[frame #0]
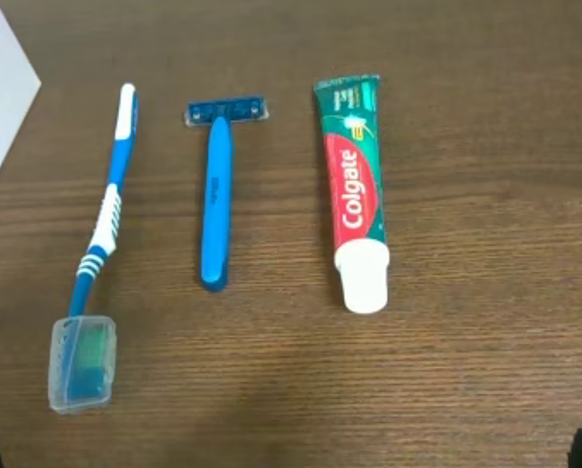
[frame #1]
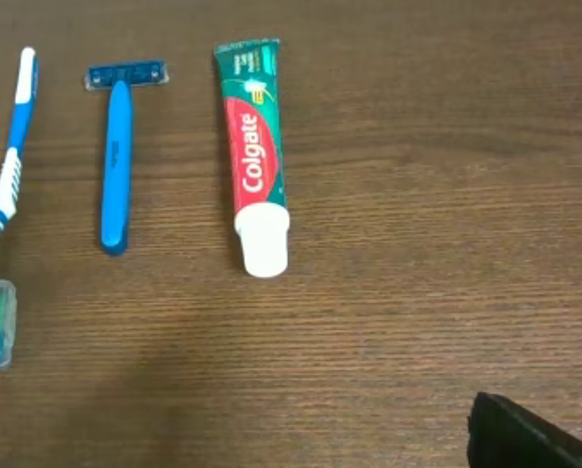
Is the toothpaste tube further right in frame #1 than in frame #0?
no
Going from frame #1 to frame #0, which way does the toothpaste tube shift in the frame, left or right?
right
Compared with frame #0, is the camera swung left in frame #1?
no
